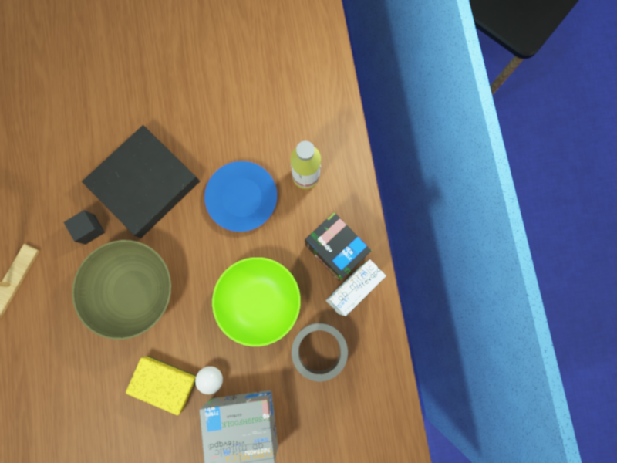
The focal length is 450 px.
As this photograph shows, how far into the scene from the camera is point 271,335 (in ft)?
2.701

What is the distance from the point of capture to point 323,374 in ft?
2.596

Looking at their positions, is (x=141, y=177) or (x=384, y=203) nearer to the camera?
(x=141, y=177)

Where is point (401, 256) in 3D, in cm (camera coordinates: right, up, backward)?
(32.2, -8.7, -155.9)

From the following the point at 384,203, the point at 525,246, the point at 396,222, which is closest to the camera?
the point at 525,246

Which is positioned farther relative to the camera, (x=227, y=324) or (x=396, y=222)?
(x=396, y=222)

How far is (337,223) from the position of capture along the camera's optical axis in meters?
0.798

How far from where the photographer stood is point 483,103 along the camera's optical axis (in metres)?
0.761

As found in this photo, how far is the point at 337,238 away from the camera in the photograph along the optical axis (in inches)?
31.26

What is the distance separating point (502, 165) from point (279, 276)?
17.11 inches

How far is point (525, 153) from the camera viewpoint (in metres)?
1.734

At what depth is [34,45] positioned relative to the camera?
0.945 metres

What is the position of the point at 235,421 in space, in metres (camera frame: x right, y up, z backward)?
(-0.120, -0.312, -0.740)

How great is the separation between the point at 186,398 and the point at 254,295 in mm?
218

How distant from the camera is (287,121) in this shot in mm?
917

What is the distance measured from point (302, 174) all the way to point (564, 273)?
1.310 meters

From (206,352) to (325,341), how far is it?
0.738ft
